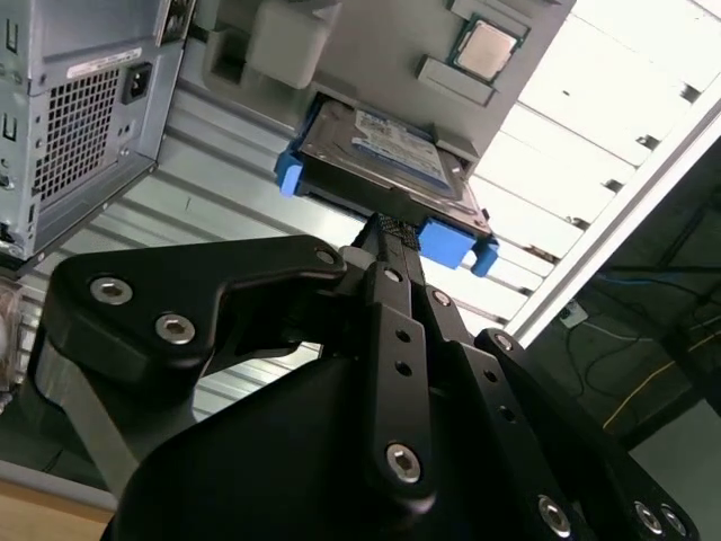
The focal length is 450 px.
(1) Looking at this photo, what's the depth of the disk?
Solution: 24.9 centimeters or so.
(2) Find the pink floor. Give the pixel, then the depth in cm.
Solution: I can't answer that: there isn't a pink floor in the photo.
